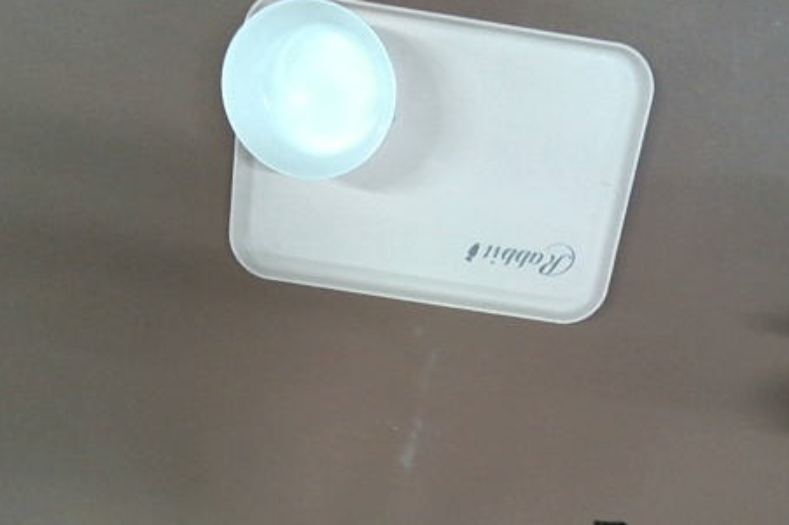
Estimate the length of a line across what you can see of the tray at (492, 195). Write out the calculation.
Actual size ≈ 22.0 cm
Opposite edges: (411, 300), (457, 18)
Size in the image = √((457 − 411)² + (300 − 18)²) = 286 px
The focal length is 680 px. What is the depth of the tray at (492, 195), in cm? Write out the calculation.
Distance = focal length × actual size / size in the image = 680 × 22.0 / 286 = 52.3 cm
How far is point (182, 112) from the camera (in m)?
0.521
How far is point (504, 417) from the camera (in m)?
0.592
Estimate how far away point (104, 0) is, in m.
0.498
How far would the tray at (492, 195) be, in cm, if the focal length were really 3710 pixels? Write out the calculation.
Distance = focal length × actual size / size in the image = 3710 × 22.0 / 286 = 285.4 cm
